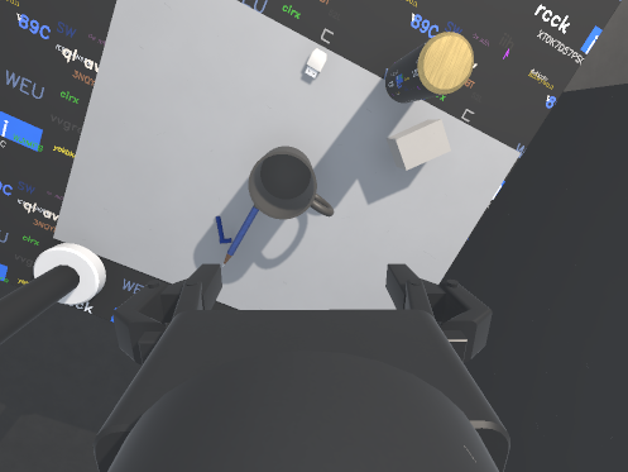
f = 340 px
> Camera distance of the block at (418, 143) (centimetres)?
That's 42.3 cm.
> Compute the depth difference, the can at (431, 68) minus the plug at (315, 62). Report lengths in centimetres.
About -10.7 cm.
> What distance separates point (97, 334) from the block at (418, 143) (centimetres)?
My estimate is 129.9 cm.
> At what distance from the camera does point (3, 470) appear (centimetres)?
Maybe 139.4 cm.
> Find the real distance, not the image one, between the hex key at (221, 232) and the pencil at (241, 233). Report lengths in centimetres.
roughly 3.0 cm
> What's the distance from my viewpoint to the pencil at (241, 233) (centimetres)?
I'd estimate 48.7 cm.
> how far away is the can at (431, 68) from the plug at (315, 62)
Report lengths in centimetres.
Best guess: 16.3 cm.
